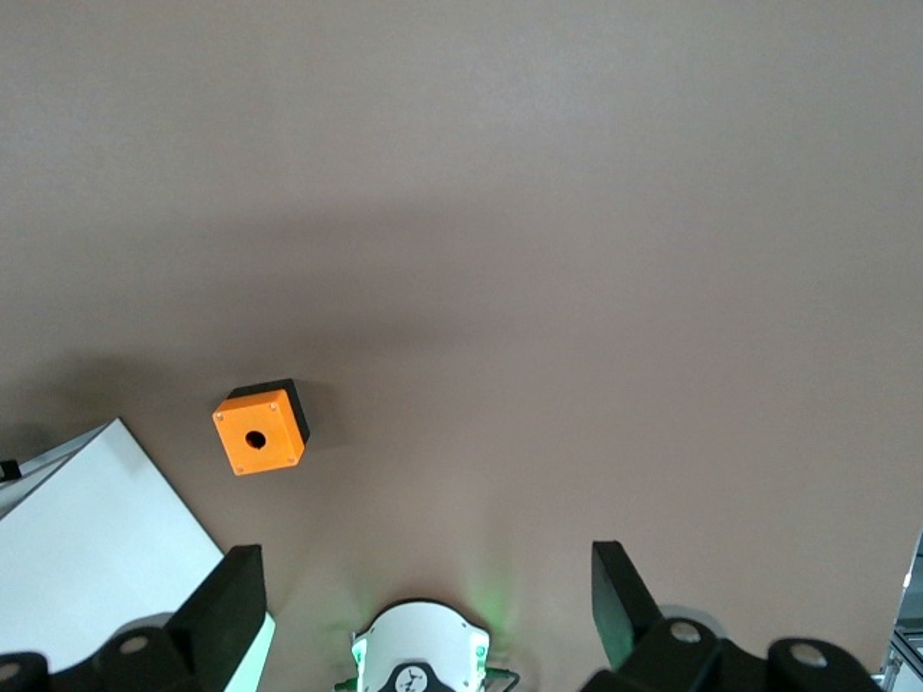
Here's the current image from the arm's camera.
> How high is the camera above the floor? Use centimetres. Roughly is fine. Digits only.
59
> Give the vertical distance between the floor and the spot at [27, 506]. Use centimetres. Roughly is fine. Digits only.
17
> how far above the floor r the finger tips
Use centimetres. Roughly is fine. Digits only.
46
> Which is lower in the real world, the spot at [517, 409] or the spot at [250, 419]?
spot at [517, 409]
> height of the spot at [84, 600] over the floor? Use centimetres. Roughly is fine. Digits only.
19
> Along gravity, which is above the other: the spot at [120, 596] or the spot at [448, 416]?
spot at [120, 596]
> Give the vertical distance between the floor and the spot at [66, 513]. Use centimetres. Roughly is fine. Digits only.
15
